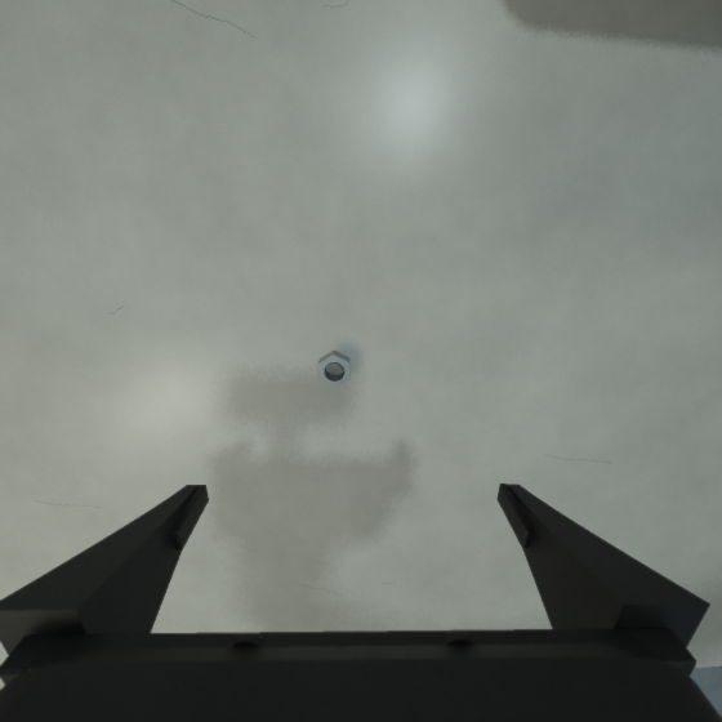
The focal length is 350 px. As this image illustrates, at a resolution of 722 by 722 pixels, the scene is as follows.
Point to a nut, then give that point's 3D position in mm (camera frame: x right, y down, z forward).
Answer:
[334, 378], at (-17, 11, 222)

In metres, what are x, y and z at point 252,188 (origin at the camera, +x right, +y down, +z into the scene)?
(-0.060, -0.094, 0.191)

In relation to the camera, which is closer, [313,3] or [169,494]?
[313,3]

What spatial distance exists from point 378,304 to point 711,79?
0.204m

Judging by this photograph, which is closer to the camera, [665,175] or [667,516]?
[665,175]

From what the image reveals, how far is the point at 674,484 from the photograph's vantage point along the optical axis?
258 mm

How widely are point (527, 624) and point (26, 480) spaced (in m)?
0.413

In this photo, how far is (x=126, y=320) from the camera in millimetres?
213

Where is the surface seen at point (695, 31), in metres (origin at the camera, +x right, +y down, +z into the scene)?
(0.165, -0.162, 0.172)

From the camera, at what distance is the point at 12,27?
0.167 metres

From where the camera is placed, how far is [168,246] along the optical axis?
0.200 m

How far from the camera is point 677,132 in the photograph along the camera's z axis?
0.185 metres

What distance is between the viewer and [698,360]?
227mm

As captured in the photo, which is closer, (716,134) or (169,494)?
(716,134)

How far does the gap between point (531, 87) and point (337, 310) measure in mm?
153

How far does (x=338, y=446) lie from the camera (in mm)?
244

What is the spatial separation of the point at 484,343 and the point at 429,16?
17.0 centimetres

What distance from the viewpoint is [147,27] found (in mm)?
168
